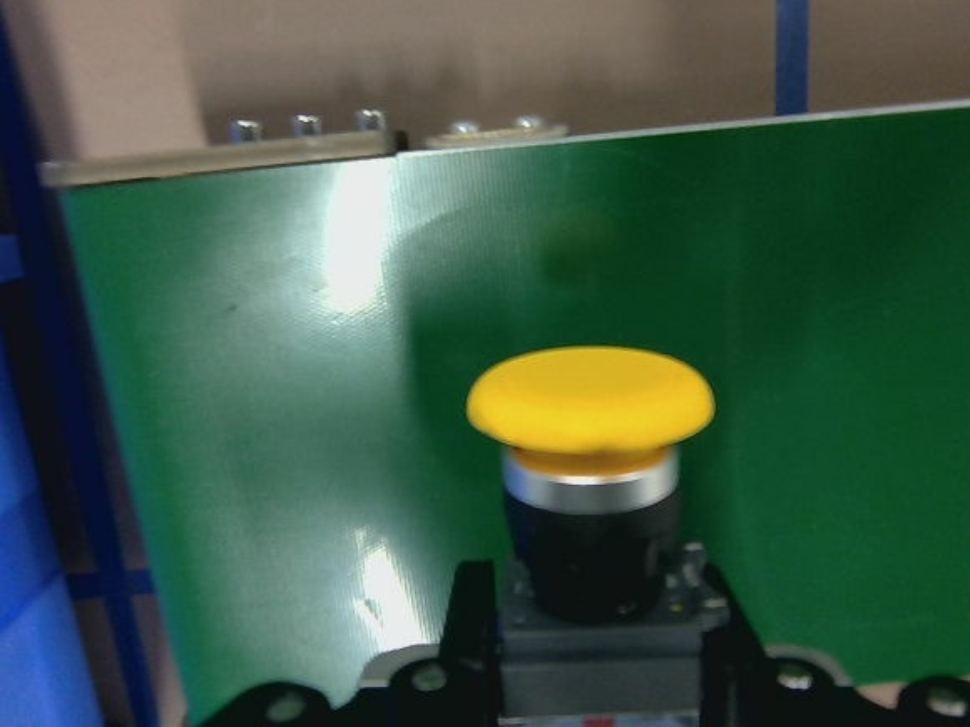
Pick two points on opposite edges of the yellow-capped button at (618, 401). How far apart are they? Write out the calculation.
Actual size ≈ 4.5 cm
Endpoints: (469, 401), (713, 401)
Size in pixels = 713 − 469 = 244 px
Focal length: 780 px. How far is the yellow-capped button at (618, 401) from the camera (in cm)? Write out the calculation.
Depth = focal length × actual size / size in pixels = 780 × 4.5 / 244 = 14.4 cm
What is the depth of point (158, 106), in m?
0.24
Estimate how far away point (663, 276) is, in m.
0.18
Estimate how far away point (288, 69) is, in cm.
23.4
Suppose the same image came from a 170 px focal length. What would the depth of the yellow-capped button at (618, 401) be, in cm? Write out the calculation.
Depth = focal length × actual size / size in pixels = 170 × 4.5 / 244 = 3.1 cm
